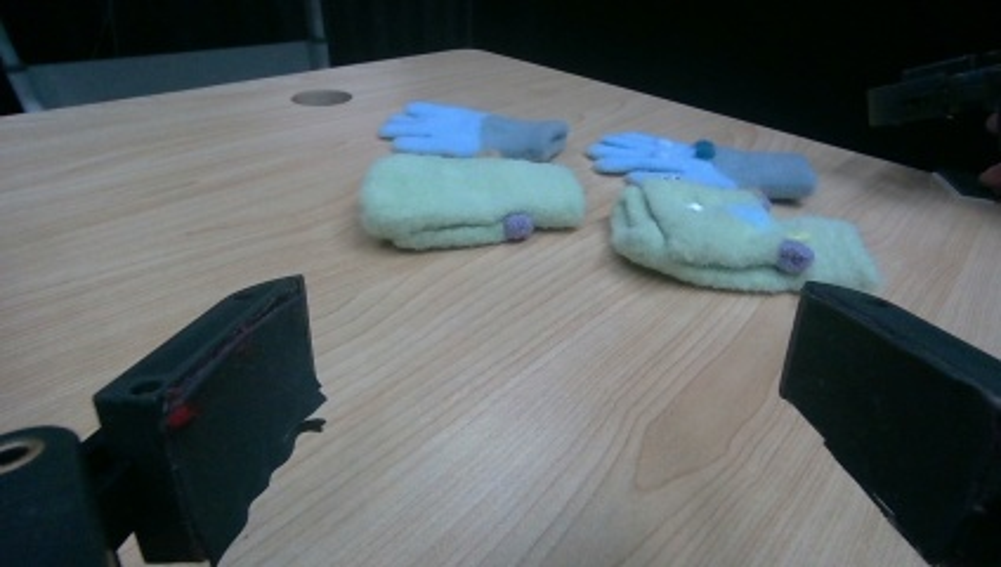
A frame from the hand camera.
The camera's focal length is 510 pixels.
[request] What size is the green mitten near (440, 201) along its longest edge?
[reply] About 4.3 inches
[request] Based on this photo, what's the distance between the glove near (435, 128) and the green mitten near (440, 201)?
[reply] About 5.4 inches
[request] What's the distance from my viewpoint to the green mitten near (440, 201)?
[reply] About 9.5 inches
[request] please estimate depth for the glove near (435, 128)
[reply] About 14.1 inches
